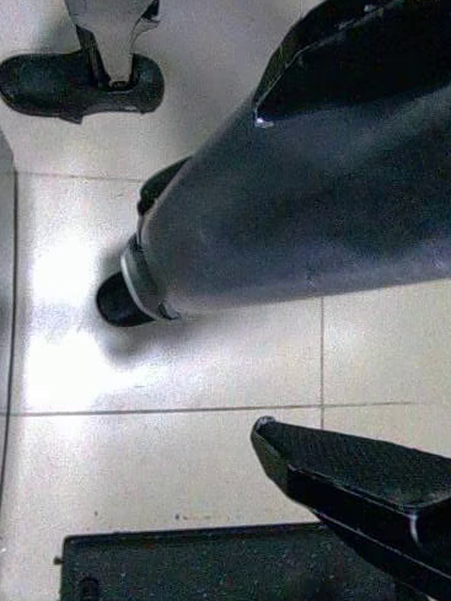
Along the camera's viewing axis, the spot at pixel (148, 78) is 22.5 in out.
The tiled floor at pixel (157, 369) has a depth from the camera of 22.9 in.
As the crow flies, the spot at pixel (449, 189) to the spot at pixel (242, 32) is 24.1 in.
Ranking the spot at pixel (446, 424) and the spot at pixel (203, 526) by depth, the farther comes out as the spot at pixel (446, 424).
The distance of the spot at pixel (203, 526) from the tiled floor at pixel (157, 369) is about 7.7 in.
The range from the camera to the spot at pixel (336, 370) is 25.5 in.
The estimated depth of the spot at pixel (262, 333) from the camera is 24.4 in.
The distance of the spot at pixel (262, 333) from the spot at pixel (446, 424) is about 11.3 in.
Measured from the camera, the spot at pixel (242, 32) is 24.6 in away.
